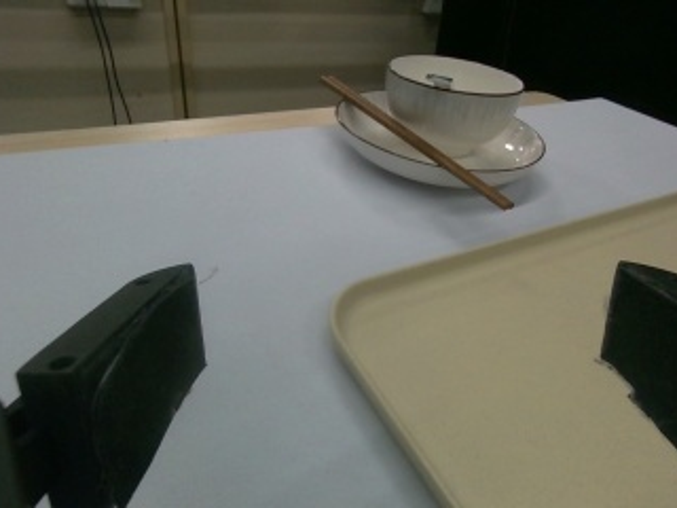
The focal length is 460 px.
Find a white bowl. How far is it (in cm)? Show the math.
Pixel: (455, 96)
Endpoints: (386, 86), (508, 122)
Apparent span = √((508 − 386)² + (122 − 86)²) = 127 px
Real span ≈ 10.0 cm
Depth = focal length × real span ÷ apparent span = 460 × 10.0 ÷ 127 = 36.2 cm
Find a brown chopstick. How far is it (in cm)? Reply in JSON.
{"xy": [422, 142], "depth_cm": 33.6}
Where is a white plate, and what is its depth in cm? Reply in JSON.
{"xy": [398, 159], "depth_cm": 33.1}
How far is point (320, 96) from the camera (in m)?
1.798
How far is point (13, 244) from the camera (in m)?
0.246
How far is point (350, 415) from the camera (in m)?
0.188
